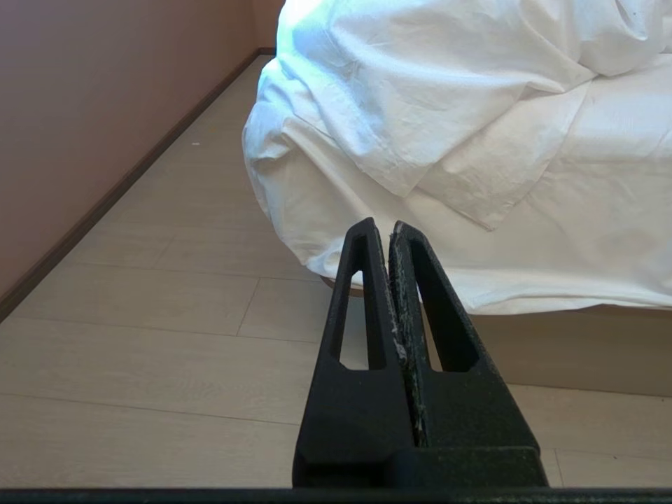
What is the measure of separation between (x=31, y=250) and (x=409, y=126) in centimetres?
106.9

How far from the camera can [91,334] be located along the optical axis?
40.94 inches

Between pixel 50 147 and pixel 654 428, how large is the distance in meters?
1.49

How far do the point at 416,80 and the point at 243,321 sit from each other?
0.70m

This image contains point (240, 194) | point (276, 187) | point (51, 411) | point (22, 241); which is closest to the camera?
point (276, 187)

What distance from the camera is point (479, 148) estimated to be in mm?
535

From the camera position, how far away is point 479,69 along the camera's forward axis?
525mm

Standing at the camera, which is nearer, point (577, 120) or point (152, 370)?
point (577, 120)

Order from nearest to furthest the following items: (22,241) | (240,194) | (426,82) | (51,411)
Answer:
(426,82), (51,411), (22,241), (240,194)

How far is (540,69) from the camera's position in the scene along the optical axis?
525 millimetres

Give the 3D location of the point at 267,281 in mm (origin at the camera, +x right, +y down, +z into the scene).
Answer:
(-171, 73, 1152)

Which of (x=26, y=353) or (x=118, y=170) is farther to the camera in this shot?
(x=118, y=170)

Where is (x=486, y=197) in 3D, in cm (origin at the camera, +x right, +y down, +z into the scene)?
(19.0, -6.9, 56.5)

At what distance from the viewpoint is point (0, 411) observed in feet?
2.93

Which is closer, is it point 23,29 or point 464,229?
point 464,229

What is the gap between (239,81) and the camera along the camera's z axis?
2.31m

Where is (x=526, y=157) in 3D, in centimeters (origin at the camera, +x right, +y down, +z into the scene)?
(22.8, -11.2, 53.4)

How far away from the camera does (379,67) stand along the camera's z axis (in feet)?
1.72

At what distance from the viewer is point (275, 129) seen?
23.17 inches

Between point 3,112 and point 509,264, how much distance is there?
1135 mm

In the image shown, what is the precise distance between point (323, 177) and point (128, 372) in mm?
639

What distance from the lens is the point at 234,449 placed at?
2.643 ft

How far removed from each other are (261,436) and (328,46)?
0.65m
